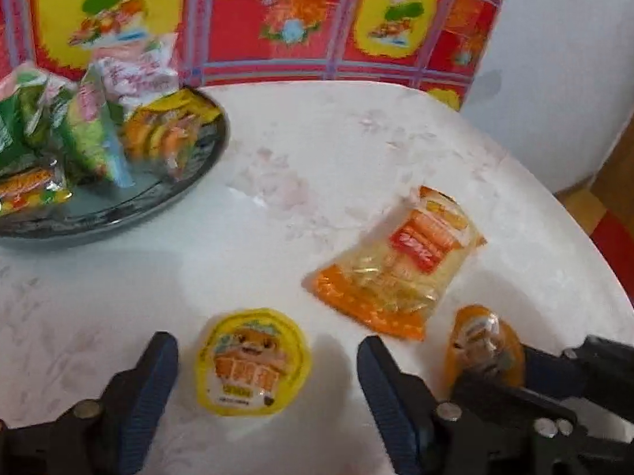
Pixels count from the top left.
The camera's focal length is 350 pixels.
Between the round yellow jelly cup and the dark plate, the nearer to the camera turns out to be the round yellow jelly cup.
The Euclidean distance from the round yellow jelly cup at x=251, y=364 to the dark plate at x=143, y=199 measures 9 cm.
The round yellow jelly cup has a width of 4 cm.
